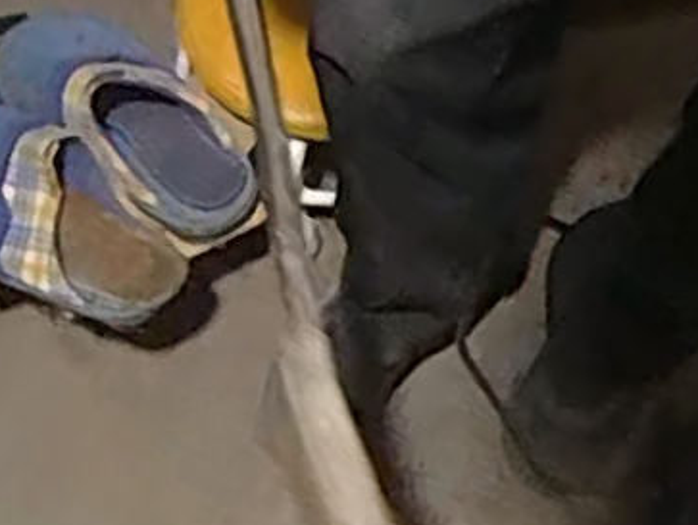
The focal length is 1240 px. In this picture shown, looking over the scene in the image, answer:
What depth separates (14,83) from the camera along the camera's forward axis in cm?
104.1

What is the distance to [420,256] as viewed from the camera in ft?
3.351

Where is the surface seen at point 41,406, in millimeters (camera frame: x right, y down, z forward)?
(-278, 130, 1124)

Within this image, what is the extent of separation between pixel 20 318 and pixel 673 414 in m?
0.605

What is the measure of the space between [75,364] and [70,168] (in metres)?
0.231

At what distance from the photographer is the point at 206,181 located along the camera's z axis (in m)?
1.028

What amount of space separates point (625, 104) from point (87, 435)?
0.604 m

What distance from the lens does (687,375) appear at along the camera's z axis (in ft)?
3.675

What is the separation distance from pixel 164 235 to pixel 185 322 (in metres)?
0.164

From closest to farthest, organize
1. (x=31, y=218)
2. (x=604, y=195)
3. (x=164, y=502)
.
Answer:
(x=31, y=218)
(x=164, y=502)
(x=604, y=195)

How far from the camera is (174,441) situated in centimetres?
110.9

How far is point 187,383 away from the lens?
3.716ft

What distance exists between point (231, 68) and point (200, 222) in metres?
0.141

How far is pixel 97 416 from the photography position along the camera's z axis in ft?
3.685

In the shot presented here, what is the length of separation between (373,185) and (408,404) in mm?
244

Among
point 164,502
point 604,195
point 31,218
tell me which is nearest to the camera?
point 31,218

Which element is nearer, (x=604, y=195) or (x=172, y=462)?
(x=172, y=462)

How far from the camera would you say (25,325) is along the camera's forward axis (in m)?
1.155

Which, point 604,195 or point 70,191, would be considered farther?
point 604,195

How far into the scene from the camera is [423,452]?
44.15 inches

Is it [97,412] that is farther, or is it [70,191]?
[97,412]

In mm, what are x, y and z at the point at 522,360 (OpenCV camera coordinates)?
(159, 90, 1141)

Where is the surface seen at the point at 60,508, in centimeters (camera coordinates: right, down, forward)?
(-25.2, 21.5, 108.7)
